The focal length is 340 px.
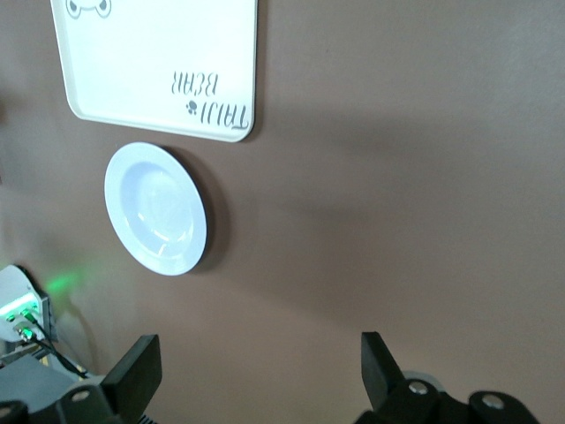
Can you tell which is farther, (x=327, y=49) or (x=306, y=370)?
(x=306, y=370)

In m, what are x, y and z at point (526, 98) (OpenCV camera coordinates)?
(0.222, -0.105, 0.310)

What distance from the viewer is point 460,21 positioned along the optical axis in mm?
316

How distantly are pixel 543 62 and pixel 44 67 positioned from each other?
0.746 meters

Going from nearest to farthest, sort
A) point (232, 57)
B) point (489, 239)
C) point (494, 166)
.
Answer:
point (494, 166), point (489, 239), point (232, 57)

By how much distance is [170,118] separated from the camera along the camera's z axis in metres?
0.508

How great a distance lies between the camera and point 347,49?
0.369m

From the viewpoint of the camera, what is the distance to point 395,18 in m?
0.339

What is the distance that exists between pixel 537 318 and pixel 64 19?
0.780m

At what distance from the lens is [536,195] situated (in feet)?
1.077

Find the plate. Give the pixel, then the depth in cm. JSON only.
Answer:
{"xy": [157, 209], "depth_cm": 57.3}

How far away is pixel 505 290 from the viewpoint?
0.365 metres

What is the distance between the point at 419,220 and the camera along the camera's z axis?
1.267 ft

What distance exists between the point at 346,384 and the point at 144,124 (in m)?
0.503

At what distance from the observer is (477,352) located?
399mm

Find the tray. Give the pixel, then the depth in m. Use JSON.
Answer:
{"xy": [160, 62], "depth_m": 0.485}

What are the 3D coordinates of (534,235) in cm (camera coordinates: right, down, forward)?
(25.0, 2.2, 33.8)

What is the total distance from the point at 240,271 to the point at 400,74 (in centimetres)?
35.4

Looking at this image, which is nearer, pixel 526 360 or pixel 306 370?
pixel 526 360
